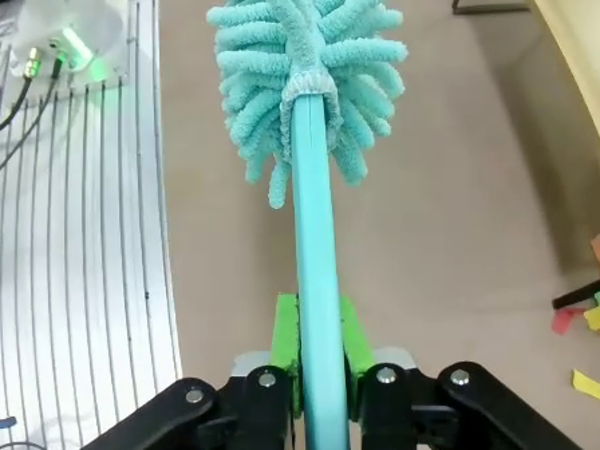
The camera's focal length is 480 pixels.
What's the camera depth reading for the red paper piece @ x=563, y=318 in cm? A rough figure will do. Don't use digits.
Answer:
Forty-four centimetres.
